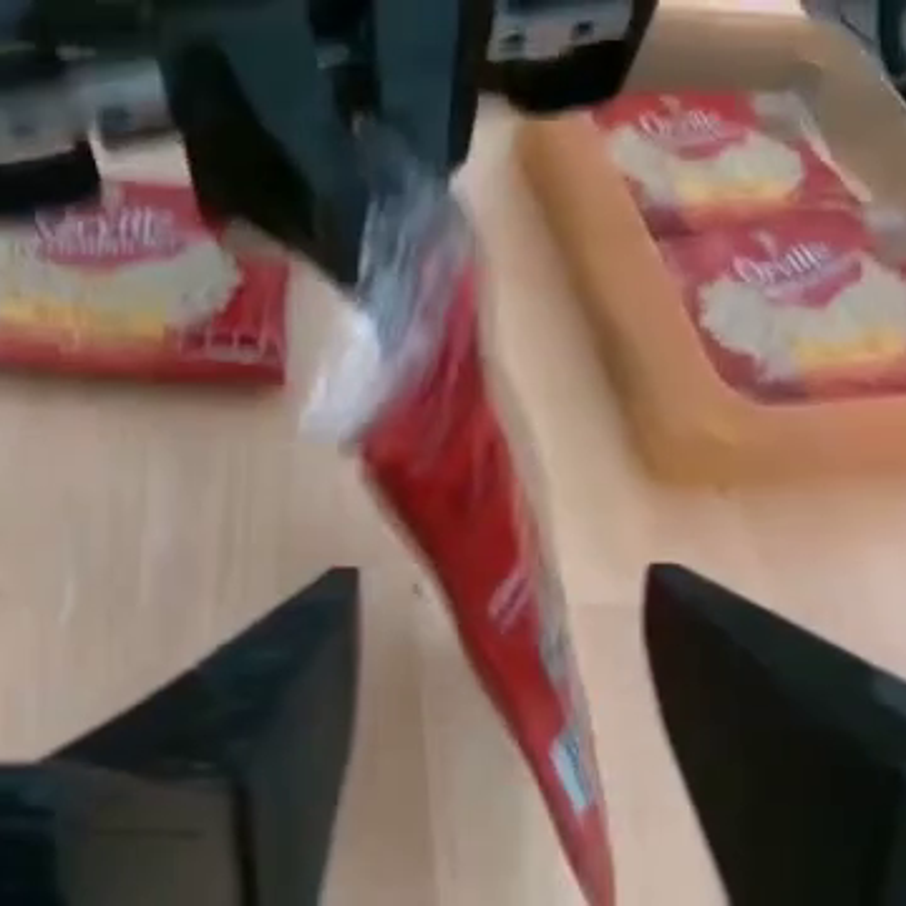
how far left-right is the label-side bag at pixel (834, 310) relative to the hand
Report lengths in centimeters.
17.1 cm to the right

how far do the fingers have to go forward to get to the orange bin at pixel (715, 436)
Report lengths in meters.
0.175 m

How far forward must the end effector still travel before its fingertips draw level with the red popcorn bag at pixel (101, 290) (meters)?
0.218 m

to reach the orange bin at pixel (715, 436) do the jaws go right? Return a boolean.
true

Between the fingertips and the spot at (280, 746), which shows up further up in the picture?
the fingertips

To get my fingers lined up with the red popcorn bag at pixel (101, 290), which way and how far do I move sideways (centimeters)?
13.4 cm to the left

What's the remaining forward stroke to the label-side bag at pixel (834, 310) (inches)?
10.2 in

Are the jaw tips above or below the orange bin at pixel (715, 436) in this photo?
below

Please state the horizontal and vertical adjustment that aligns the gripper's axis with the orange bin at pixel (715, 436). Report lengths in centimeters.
9.3 cm to the right, 3.8 cm down

